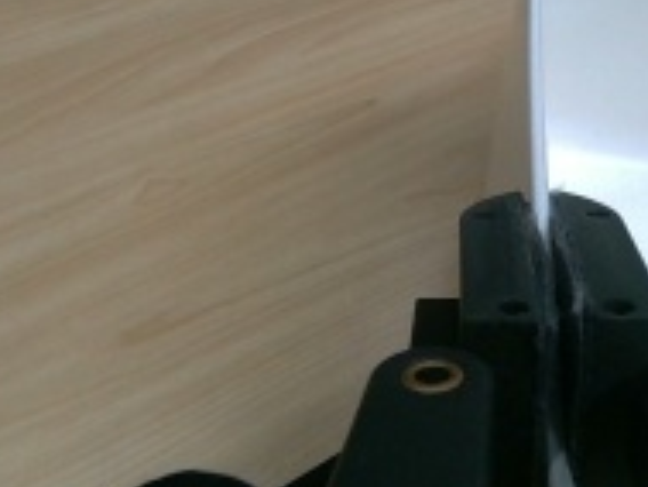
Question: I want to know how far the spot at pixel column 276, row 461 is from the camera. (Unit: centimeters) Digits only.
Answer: 23

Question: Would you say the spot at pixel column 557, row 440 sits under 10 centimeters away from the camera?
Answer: yes

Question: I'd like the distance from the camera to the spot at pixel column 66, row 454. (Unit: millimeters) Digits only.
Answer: 234

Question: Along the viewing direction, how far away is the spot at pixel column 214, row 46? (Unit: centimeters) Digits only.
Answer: 37

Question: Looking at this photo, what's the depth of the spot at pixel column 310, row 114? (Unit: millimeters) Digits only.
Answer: 333

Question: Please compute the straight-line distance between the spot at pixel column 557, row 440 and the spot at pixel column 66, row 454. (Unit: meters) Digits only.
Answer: 0.19

